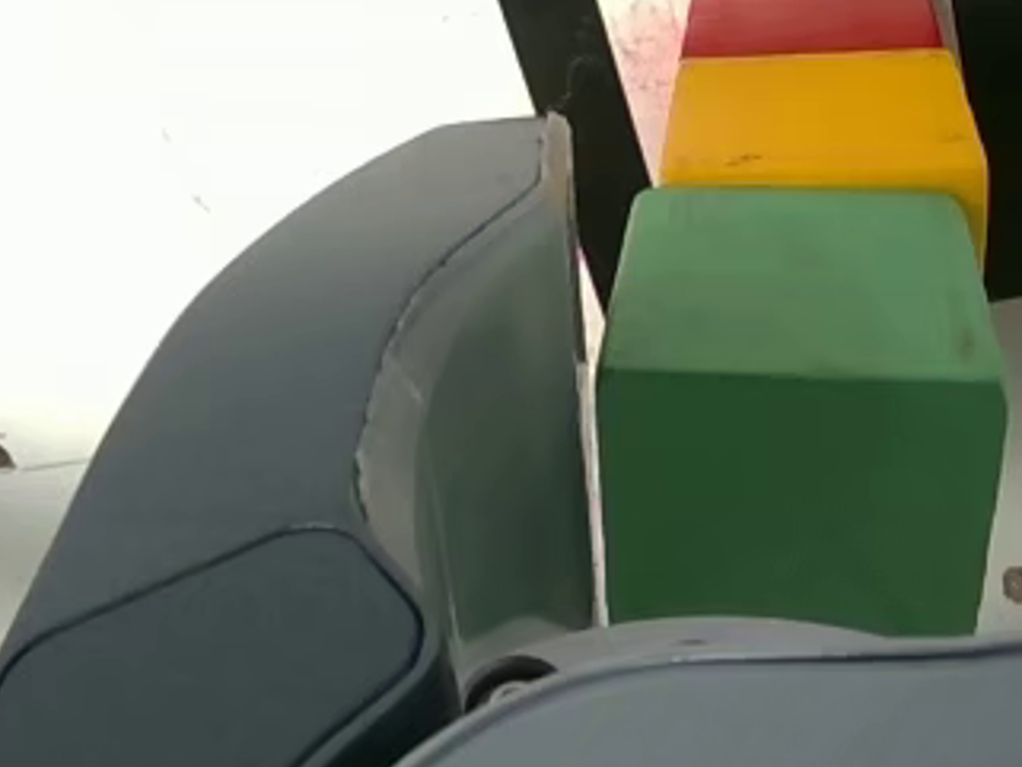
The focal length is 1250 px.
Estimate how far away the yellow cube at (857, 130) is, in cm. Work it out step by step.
Real size ≈ 4.6 cm
Edges: (675, 88), (985, 161)
Apparent size = √((985 − 675)² + (161 − 88)²) = 318 px
Distance from the camera = focal length × real size / apparent size = 1250 × 4.6 / 318 = 18.1 cm
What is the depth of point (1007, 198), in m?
0.236
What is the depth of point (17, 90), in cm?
25.8
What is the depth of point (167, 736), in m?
0.064
